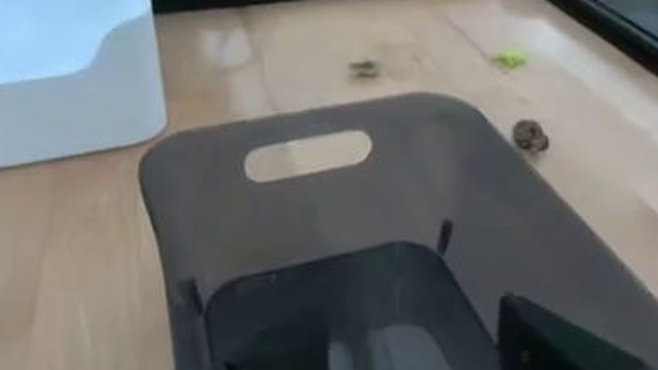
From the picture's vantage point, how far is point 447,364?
8.91 inches

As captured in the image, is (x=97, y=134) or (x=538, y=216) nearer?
(x=538, y=216)

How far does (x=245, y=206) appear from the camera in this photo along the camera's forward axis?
9.53 inches

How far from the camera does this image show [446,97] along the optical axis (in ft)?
0.776

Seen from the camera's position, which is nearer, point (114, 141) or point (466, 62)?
point (114, 141)

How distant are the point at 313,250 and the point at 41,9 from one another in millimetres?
289

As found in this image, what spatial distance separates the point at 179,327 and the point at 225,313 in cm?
6.4

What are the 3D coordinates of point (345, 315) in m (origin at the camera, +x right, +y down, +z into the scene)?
(0.008, 0.061, 0.248)

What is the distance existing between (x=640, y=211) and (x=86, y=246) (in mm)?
307

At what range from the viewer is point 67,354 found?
23.6 centimetres

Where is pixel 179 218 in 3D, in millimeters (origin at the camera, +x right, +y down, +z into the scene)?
(-60, 14, 222)

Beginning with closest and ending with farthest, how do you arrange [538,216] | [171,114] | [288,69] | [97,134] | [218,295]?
[538,216] → [218,295] → [97,134] → [171,114] → [288,69]

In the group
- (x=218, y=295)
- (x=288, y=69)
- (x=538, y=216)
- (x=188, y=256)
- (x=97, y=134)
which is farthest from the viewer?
(x=288, y=69)

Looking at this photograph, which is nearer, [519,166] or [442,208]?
[519,166]

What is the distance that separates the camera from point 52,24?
1.357ft

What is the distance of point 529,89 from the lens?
411mm

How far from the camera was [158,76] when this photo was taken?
0.348 metres

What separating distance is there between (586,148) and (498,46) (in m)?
0.153

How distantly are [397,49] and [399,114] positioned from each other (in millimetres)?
239

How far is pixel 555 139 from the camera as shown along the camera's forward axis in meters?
0.359

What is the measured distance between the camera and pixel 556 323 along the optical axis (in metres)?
0.087

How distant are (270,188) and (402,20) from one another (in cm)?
32.3

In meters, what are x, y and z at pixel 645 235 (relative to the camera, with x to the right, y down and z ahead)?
(0.174, 0.027, 0.288)
